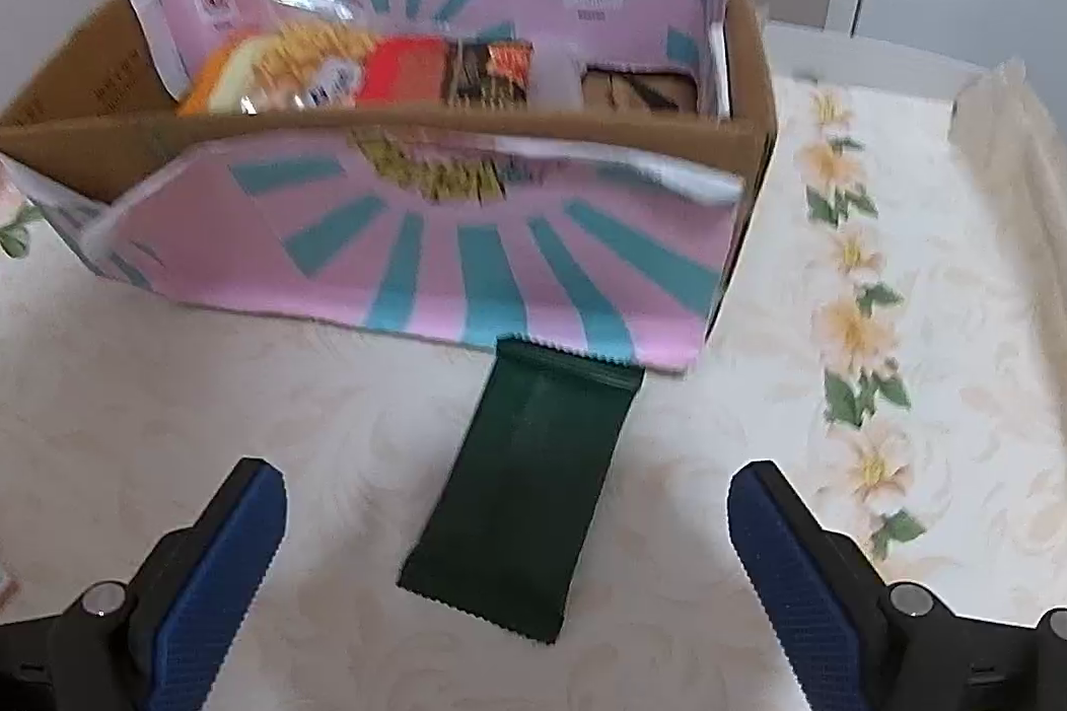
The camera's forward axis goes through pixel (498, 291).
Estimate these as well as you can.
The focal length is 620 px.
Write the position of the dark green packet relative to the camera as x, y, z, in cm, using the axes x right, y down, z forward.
(0.7, 5.8, 19.2)
